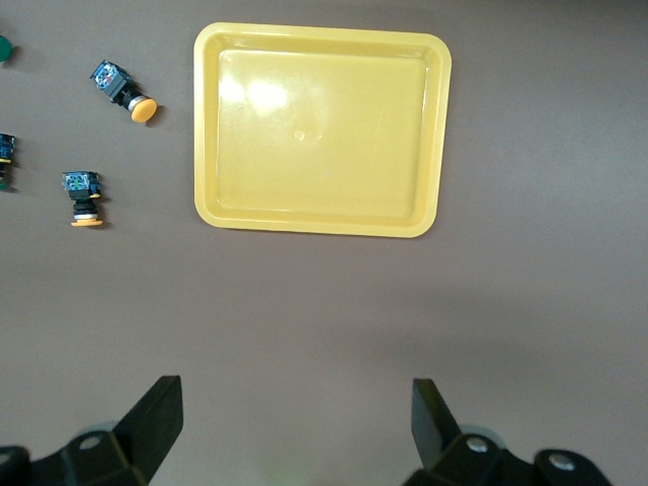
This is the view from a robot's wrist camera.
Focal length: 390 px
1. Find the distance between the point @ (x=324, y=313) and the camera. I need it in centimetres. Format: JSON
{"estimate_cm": 59.6}
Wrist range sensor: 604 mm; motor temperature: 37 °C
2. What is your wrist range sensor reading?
My wrist range sensor reads 604 mm.
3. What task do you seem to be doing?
Possibly putting the small parts in the tray.
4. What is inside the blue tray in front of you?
The tray is yellow, and it's empty.
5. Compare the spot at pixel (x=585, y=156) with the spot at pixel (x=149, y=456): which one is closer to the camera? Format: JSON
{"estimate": "spot at pixel (x=149, y=456)"}
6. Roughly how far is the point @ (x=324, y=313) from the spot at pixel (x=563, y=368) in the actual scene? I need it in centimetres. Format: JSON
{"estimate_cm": 38.7}
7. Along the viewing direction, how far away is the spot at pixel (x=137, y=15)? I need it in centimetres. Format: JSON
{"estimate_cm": 52.4}
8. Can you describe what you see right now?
An empty yellow tray lies on a plain grey surface, with a few small blue and black parts with coloured ends to its left and two black gripper fingers at the bottom.
